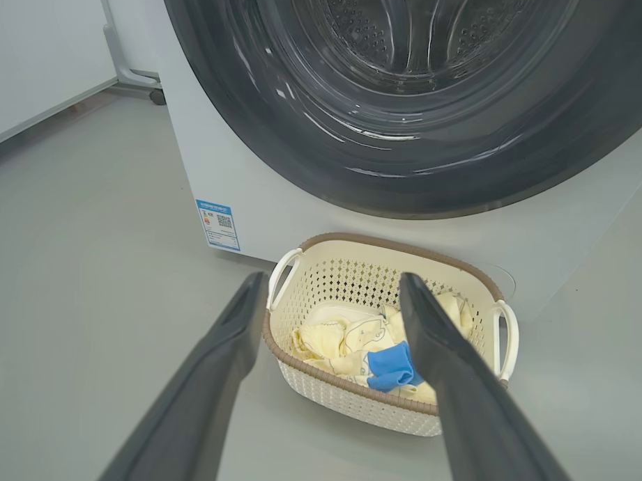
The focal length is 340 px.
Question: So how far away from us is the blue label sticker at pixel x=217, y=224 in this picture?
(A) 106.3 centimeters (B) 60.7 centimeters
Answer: B

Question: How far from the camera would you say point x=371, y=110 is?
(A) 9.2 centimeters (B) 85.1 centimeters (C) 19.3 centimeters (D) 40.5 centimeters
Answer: D

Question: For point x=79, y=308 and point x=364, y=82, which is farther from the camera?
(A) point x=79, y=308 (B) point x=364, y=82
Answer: A

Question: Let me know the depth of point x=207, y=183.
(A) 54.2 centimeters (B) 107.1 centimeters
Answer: A

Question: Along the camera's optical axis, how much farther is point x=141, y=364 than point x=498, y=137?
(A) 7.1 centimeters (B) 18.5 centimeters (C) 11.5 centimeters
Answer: B

